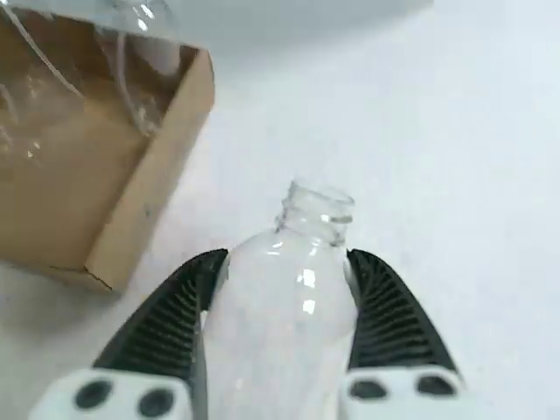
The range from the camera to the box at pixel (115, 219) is 201 mm.
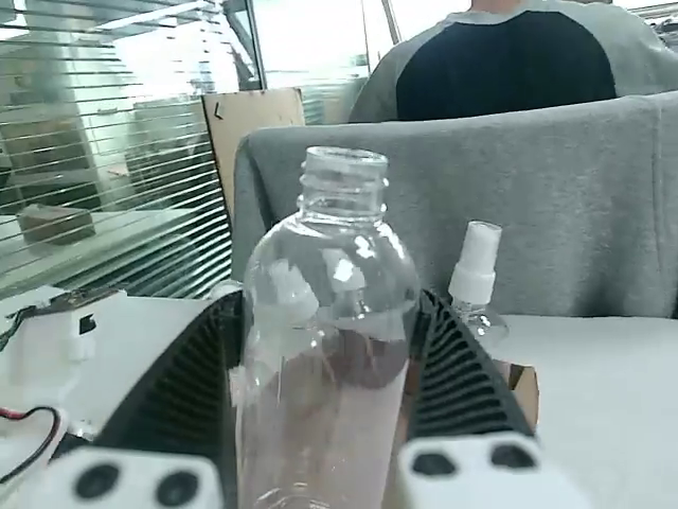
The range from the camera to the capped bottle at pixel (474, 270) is 254 mm.
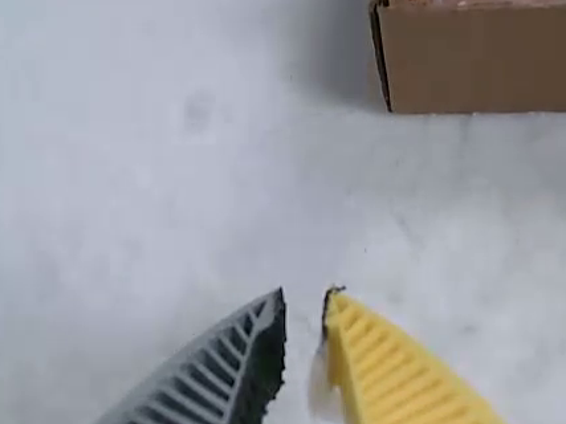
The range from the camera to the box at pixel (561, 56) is 165 mm.
